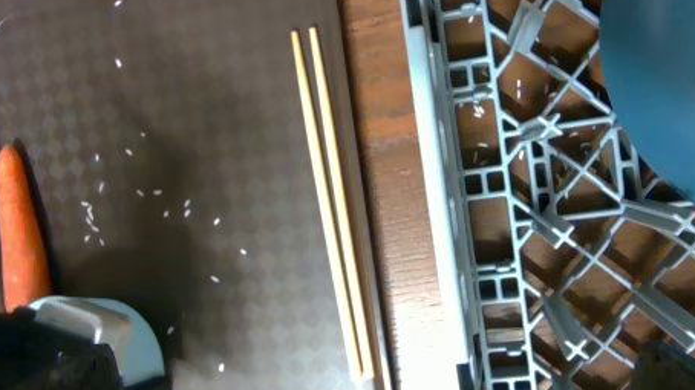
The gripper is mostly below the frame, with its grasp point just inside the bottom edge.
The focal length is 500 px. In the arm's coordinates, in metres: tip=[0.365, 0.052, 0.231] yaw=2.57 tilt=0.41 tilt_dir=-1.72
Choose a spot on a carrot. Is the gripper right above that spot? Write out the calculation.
Carrot: pixel (22, 243)
Where the gripper would land: (433, 262)
Gap right in the picture ≈ -0.310 m
Gap up in the picture ≈ -0.012 m (measured in the arm's xy plane; from this camera angle, the point appears above the landing spot)
Picture right, in the arm's axes = (cos(yaw), sin(yaw)) = (cos(2.57), sin(2.57)) = (-0.841, 0.541)
Picture up, in the arm's axes = (-sin(yaw), cos(yaw)) = (-0.541, -0.841)
Move = gap right × picture right + gap up × picture up = -0.310 × (-0.841, 0.541) + (-0.012) × (-0.541, -0.841) = (0.267, -0.158) m
Target = tip + move = (0.365, 0.052) + (0.267, -0.158) = (0.632, -0.106) m
Distance to move = √(0.267² + (-0.158)²) = 0.310 m
Lined up (within 0.02 m)? 0.310 ≥ 0.02, so no
